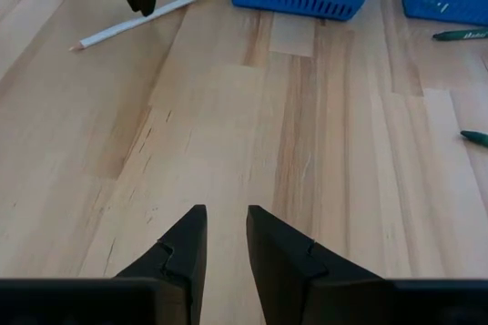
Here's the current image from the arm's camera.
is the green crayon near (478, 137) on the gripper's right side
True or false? True.
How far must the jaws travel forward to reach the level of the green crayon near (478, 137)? 12.4 cm.
